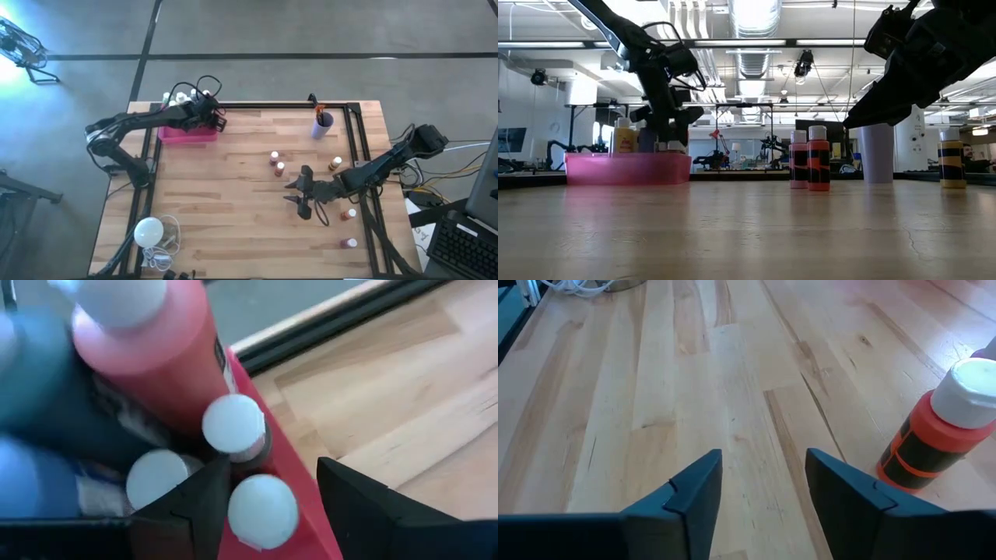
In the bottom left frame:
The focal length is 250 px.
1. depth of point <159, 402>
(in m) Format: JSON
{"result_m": 0.101}
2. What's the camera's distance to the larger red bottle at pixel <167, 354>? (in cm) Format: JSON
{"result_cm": 8.0}
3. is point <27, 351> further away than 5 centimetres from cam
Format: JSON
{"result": true}
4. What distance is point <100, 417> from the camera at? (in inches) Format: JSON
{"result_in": 3.7}
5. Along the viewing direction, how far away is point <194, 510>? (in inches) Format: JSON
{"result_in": 2.5}
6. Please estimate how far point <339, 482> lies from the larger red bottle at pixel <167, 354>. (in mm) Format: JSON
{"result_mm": 70}
